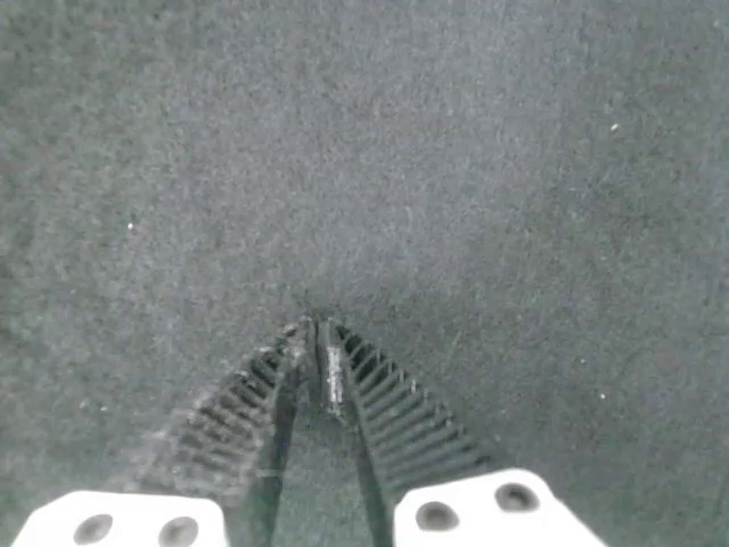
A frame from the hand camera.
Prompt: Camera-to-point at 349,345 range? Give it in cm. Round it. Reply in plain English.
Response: Measured from the camera, the point at 349,345 is 11cm away.

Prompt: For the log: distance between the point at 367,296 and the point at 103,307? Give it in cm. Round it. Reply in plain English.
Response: Going straight from the point at 367,296 to the point at 103,307 covers 6cm.

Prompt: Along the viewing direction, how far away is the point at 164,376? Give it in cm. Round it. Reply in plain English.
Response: The point at 164,376 has a depth from the camera of 12cm.

